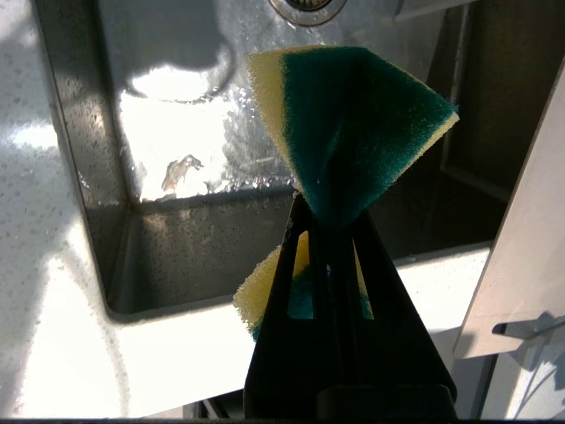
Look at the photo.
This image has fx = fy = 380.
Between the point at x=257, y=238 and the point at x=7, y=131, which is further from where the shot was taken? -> the point at x=257, y=238
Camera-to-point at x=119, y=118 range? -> ~43.5 centimeters
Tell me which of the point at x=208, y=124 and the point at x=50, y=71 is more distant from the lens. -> the point at x=208, y=124
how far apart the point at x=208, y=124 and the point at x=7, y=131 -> ~26.6 centimeters
